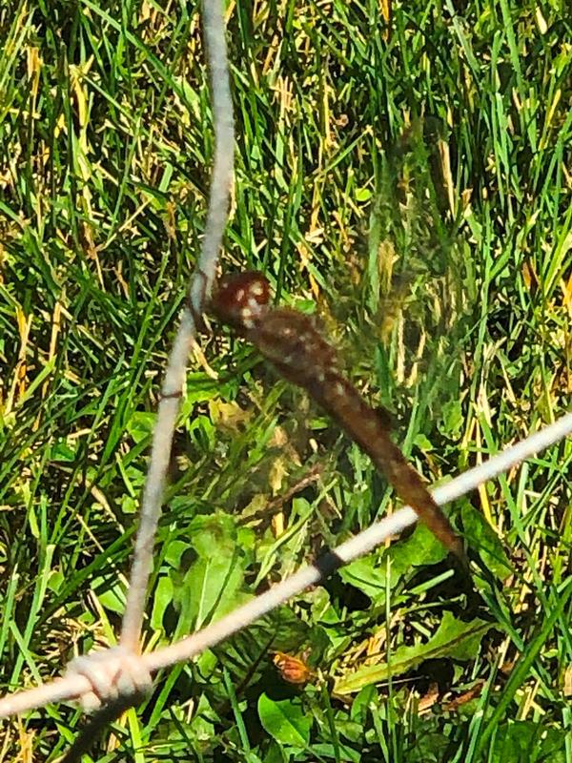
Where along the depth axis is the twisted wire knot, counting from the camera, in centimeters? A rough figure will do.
26 centimeters
